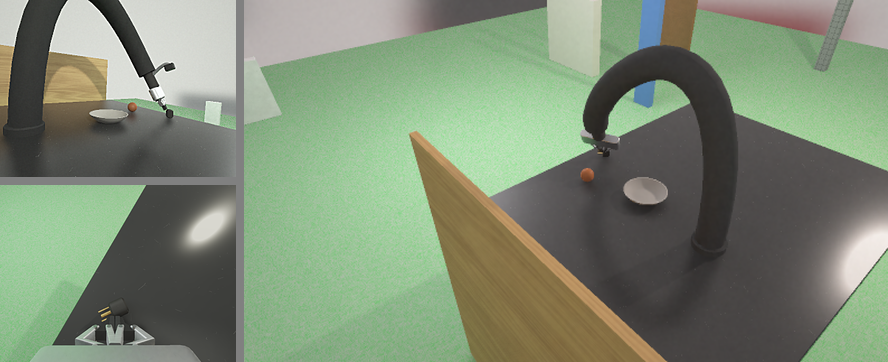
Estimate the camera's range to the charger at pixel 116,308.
about 14.5 centimeters
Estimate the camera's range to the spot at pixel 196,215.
about 24.8 centimeters
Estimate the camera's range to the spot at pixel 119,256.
about 20.9 centimeters
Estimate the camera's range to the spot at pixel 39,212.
about 114.0 centimeters
